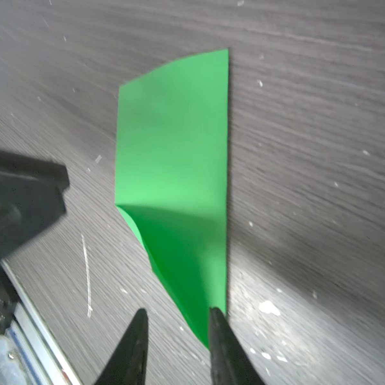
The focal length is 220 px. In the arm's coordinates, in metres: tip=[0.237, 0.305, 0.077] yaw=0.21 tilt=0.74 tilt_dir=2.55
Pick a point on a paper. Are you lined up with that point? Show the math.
Paper: at (174, 150)
Going straight down, the gripper lands at: (225, 277)
Gap right in the image ≈ -0.038 m
Gap up in the image ≈ 0.085 m
Image right, in the arm's axes = (cos(yaw), sin(yaw)) = (cos(0.21), sin(0.21)) = (0.978, 0.208)
Image up, in the arm's axes = (-sin(yaw), cos(yaw)) = (-0.208, 0.978)
Move = gap right · image right + gap up · image up = -0.038 · (0.978, 0.208) + 0.085 · (-0.208, 0.978) = (-0.055, 0.075) m
New position = tip + move = (0.237, 0.305) + (-0.055, 0.075) = (0.182, 0.380) m
Length of the move = √((-0.055)² + 0.075²) = 0.093 m
Lined up (within 0.02 m)? 0.093 ≥ 0.02, so no
